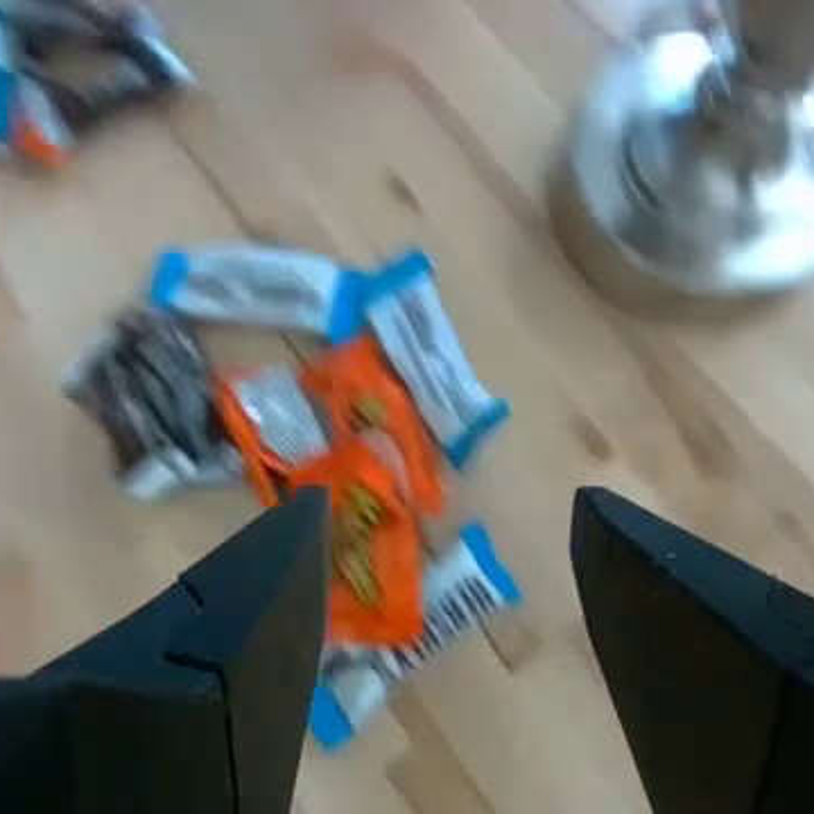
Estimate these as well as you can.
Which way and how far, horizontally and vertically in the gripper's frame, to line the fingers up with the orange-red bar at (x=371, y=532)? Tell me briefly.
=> You'd move 2.2 centimeters left and 8.2 centimeters down.
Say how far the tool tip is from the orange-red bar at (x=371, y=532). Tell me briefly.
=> The fingertips are 16.1 centimeters from the orange-red bar at (x=371, y=532).
